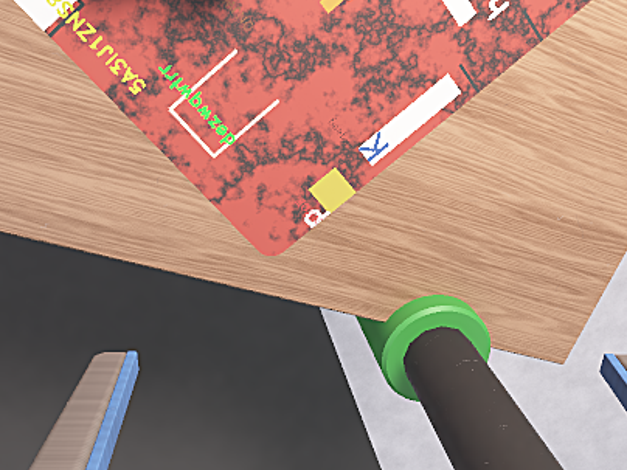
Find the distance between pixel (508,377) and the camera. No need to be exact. 1613 mm.
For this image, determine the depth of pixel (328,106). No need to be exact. 437 mm.
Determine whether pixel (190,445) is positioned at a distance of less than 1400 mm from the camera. Yes.
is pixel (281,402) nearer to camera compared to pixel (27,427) No.
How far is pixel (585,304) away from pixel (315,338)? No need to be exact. 617 mm.
